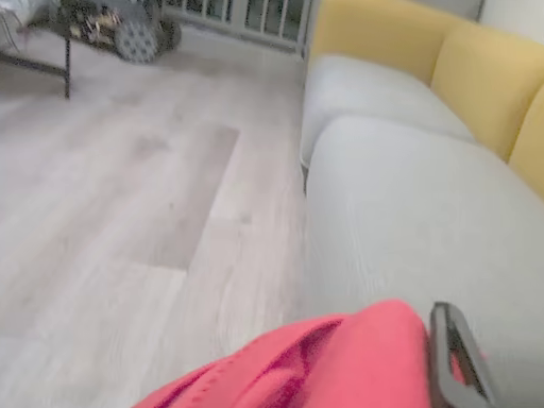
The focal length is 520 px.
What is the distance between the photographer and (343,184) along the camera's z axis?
3.521 feet

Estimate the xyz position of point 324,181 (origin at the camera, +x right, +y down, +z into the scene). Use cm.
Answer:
(12.2, -5.1, 123.8)

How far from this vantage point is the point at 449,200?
1.01m

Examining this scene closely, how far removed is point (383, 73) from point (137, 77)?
1172mm

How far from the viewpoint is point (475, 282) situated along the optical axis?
72.9 cm

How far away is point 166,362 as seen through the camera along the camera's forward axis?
1.01 m

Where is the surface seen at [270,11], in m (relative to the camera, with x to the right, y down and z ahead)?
(0.009, -1.236, 3.603)

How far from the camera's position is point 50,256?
128.0 cm

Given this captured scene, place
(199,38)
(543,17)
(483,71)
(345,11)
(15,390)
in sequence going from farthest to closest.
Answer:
(199,38) > (345,11) > (543,17) > (483,71) > (15,390)

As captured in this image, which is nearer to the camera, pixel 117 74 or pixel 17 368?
pixel 17 368

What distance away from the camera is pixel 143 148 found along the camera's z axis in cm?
193.6

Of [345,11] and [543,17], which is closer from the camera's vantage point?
[543,17]

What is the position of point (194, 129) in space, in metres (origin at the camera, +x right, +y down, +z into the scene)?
(-0.280, -0.285, 2.224)

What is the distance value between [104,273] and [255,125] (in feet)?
4.20

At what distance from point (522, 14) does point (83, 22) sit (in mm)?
2207

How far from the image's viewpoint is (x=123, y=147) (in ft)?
6.30

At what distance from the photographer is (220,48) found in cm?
356.8

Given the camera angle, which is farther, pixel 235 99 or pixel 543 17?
pixel 235 99

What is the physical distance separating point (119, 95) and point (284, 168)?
32.60 inches

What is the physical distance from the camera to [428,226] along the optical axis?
34.52 inches

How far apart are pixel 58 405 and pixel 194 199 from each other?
32.44 inches

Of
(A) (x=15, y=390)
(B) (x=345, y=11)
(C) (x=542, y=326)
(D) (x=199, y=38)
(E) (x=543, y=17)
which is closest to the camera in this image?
(C) (x=542, y=326)

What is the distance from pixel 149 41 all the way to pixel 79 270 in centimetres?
201.3
